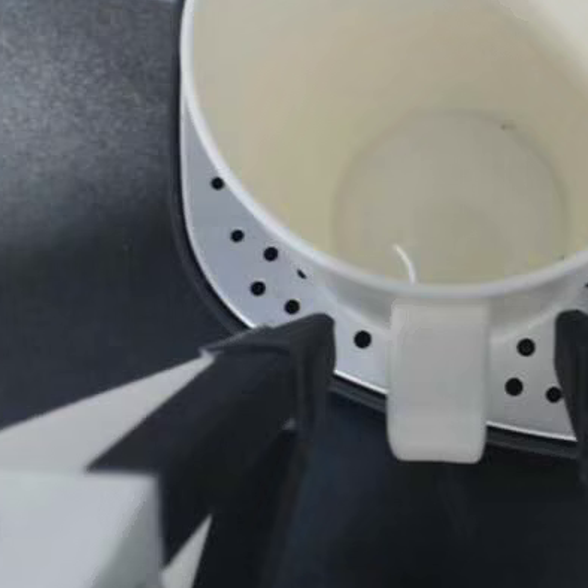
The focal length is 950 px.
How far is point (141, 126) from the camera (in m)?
0.263
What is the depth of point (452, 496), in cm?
24.2
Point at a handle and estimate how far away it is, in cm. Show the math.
Position in the image: (436, 382)
Edges: (386, 379), (485, 383)
Apparent size = sqrt((485 - 386)**2 + (383 - 379)**2) = 99 px
Actual size ~ 1.5 cm
Depth = focal length * actual size / apparent size = 950 * 1.5 / 99 = 14.4 cm
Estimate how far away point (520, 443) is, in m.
0.215
